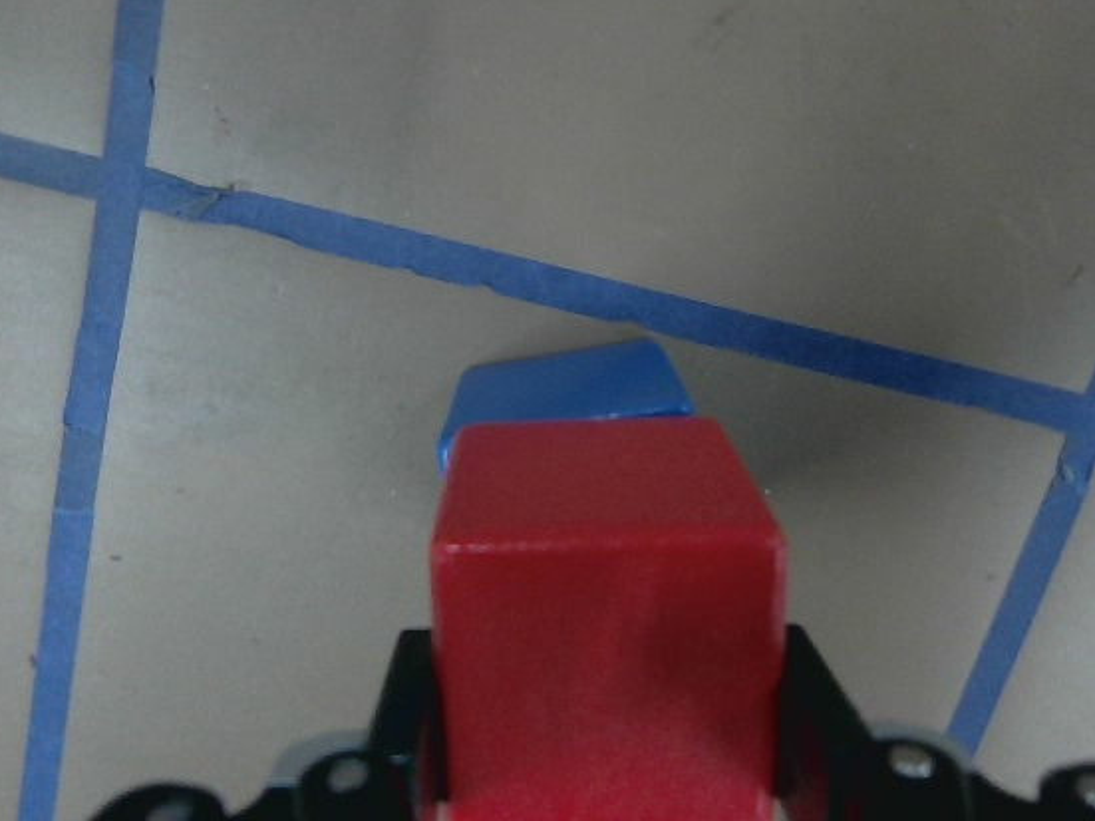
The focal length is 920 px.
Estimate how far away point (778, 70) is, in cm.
20.4
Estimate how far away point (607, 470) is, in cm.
15.3
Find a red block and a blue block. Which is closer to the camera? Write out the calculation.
Red block: at (609, 553), depth ≈ 13.0 cm
Blue block: at (613, 382), depth ≈ 19.5 cm
Comparison: 13.0 < 19.5
Closer to the camera: red block
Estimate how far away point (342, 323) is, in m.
0.22
